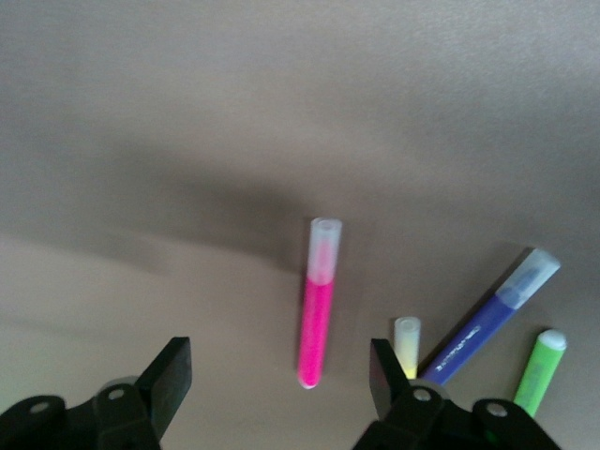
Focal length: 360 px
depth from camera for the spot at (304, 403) That's 27.2cm.
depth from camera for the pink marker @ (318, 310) That's 21.2cm.
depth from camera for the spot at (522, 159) That's 17.0cm.
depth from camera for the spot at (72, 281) That's 21.2cm.
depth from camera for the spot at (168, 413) That's 13.0cm.
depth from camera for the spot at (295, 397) That's 26.8cm.
